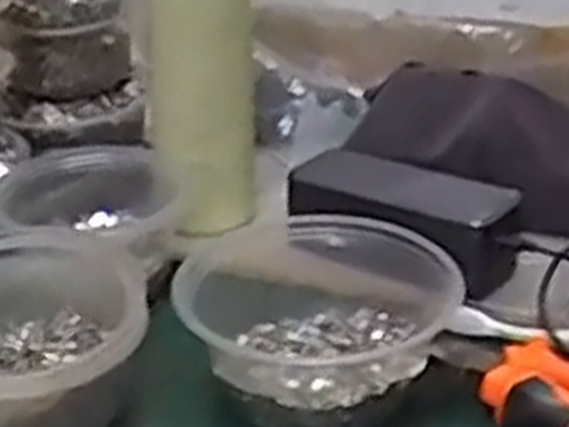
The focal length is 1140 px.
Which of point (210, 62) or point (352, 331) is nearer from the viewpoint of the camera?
point (352, 331)

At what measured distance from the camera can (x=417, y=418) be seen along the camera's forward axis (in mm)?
556

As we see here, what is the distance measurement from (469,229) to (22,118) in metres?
0.30

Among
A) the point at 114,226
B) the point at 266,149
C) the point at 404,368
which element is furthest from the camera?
the point at 266,149

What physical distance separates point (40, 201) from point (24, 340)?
0.13 m

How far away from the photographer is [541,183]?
2.241 feet

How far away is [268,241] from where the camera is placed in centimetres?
66.2

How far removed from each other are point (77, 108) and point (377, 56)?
23.0 cm

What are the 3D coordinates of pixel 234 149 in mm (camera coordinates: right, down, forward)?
(-32, -40, 717)

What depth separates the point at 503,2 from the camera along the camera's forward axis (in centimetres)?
80.1

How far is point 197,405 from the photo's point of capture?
1.810ft

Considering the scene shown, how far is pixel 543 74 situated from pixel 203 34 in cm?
25.3

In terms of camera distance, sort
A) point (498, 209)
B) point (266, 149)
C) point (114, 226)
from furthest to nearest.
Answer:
point (266, 149), point (114, 226), point (498, 209)

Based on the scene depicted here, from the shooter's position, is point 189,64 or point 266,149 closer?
point 189,64

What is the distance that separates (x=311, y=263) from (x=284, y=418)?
0.13 metres

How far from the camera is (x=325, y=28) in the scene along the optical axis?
0.85m

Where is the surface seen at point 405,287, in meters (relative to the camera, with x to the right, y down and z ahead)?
(0.067, 0.041, 0.644)

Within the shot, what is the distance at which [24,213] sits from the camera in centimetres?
66.9

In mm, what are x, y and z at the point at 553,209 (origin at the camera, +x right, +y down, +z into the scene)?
(156, -3, 685)

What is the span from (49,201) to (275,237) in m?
0.14

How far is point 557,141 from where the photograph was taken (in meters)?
0.68

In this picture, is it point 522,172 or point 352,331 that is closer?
point 352,331

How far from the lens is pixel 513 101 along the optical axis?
68.5 centimetres
